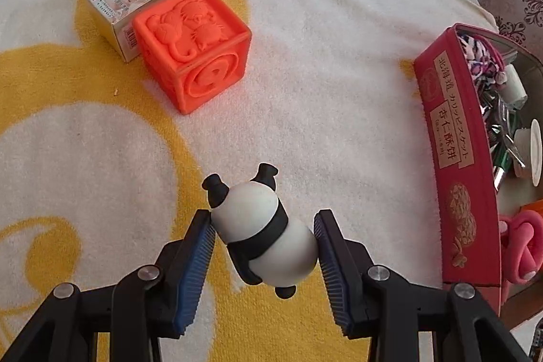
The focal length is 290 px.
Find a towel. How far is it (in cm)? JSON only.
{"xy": [38, 163], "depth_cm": 15.9}
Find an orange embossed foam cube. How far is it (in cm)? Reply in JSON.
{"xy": [194, 42], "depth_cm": 15.4}
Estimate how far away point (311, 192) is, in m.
0.187
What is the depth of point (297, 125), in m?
0.199
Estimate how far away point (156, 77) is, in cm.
18.5
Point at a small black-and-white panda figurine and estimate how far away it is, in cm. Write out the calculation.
Location: (271, 247)
Edge pixels: (227, 248), (287, 216)
Span in the image = sqrt((287 - 227)^2 + (248 - 216)^2) = 68 px
Real span: about 2.5 cm
Depth = focal length * real span / span in the image = 290 * 2.5 / 68 = 10.7 cm
